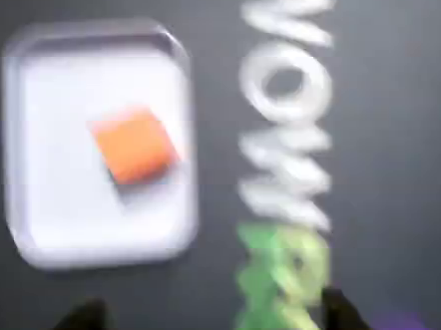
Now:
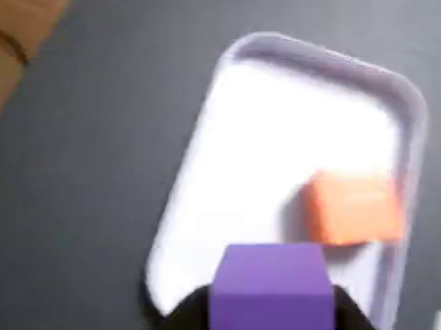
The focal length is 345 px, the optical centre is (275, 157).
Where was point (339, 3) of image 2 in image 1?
out of view
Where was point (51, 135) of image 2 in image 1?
out of view
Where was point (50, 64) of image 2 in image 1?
out of view
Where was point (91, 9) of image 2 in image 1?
out of view
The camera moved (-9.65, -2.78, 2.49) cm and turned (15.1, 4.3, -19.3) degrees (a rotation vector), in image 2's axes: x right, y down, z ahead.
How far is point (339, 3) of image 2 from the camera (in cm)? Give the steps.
Match in image 1: out of view, so can't triangulate
Estimated depth ≈ 20.8 cm
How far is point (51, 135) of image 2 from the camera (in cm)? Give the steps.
Match in image 1: out of view, so can't triangulate
Estimated depth ≈ 16.1 cm
